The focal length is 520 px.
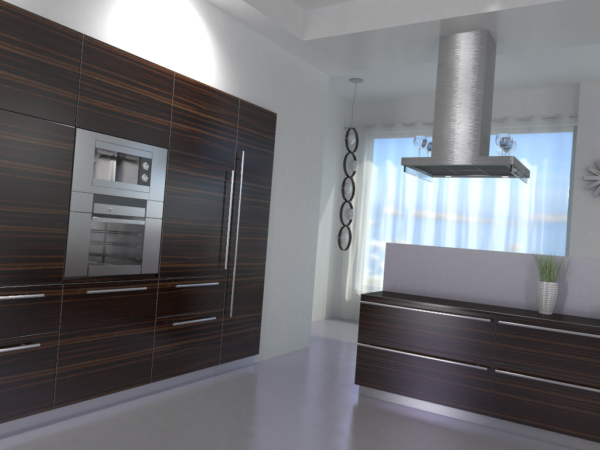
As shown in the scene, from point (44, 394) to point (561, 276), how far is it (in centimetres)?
376

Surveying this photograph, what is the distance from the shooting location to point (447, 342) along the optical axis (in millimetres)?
3992

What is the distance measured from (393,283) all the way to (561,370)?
157cm

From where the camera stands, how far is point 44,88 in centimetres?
312

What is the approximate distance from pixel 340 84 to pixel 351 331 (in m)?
3.52

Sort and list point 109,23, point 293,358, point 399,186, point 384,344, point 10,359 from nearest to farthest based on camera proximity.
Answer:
point 10,359 < point 109,23 < point 384,344 < point 293,358 < point 399,186

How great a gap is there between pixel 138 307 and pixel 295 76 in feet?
9.87

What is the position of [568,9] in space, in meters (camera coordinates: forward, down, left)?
(4.01, -1.66, -2.07)

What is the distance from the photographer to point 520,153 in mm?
7021

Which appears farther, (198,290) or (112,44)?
(198,290)

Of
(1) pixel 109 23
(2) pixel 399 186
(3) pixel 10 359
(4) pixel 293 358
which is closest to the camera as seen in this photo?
(3) pixel 10 359

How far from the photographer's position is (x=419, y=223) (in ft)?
25.2

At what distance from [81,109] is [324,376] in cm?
313

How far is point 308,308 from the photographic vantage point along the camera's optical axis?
19.8ft

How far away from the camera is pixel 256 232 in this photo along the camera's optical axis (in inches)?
197

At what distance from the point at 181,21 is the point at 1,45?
60.7 inches

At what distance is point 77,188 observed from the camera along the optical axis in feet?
11.0

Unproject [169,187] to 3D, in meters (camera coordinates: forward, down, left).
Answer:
(4.01, -0.29, 1.01)

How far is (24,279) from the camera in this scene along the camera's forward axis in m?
3.08

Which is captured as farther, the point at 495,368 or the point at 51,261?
the point at 495,368

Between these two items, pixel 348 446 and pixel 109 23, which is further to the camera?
pixel 109 23

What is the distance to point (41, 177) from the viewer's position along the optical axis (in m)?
3.14

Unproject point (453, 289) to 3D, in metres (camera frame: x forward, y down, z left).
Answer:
(4.46, 0.56, -1.31)
